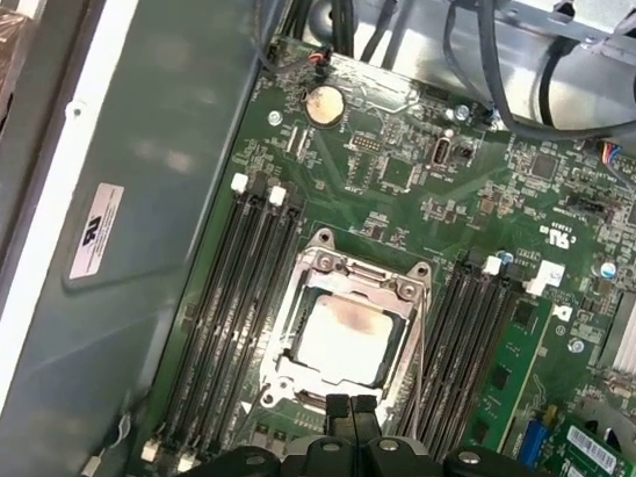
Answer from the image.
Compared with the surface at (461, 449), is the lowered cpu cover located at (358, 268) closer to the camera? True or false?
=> False.
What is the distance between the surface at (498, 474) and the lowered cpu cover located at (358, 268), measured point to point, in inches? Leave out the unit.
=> 5.8
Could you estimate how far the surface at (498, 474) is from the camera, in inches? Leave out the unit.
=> 4.0
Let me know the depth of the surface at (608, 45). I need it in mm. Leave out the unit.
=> 256
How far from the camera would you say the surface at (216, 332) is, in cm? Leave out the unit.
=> 25.1
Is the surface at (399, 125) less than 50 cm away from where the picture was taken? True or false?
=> True.
